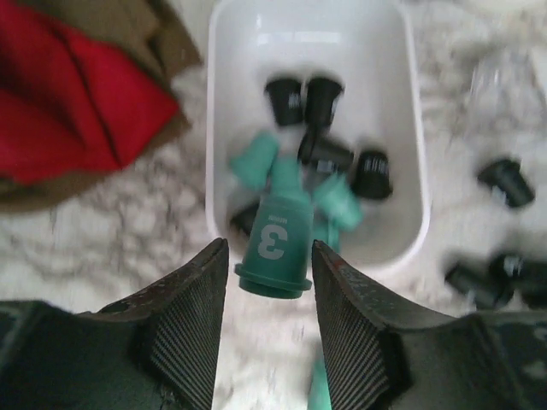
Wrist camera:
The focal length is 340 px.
Prompt: Check whether the width of the black tapered plastic coffee capsule seen at (284, 90) is under 1 cm. (yes/no)
Response: No.

Prompt: Check whether the width of the teal tapered plastic coffee capsule seen at (251, 166) is under 1 cm. (yes/no)
Response: No.

Prompt: Distance of the teal tapered plastic coffee capsule seen at (251, 166) from the lens? I need it in centimeters. Answer in a sentence.
Response: Its depth is about 28.2 cm.

